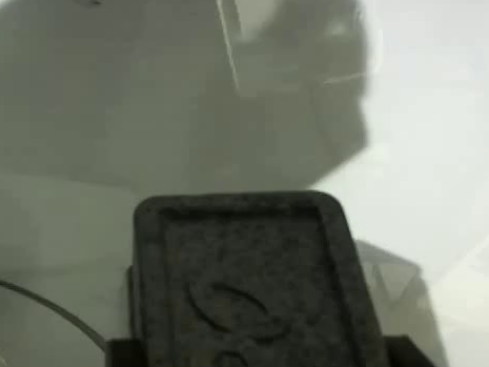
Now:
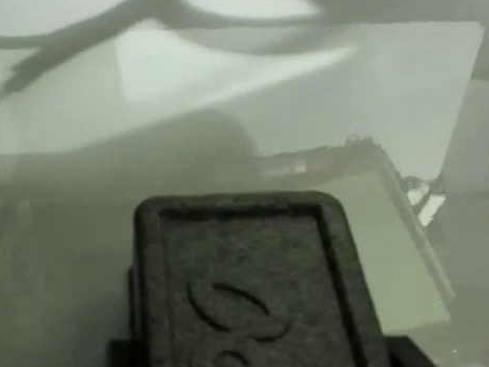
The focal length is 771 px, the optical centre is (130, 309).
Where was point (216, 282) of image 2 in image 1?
moved
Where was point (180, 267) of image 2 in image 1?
moved
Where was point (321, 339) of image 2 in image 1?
moved
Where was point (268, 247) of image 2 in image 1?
moved
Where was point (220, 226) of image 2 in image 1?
moved
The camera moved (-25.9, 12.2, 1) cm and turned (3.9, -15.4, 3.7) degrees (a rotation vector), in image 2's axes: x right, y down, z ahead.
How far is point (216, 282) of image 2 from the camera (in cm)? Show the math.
Match in image 1: it moved, so can't triangulate
Estimated depth ~ 16.6 cm
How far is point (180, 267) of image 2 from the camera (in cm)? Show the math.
Match in image 1: it moved, so can't triangulate
Estimated depth ~ 16.9 cm
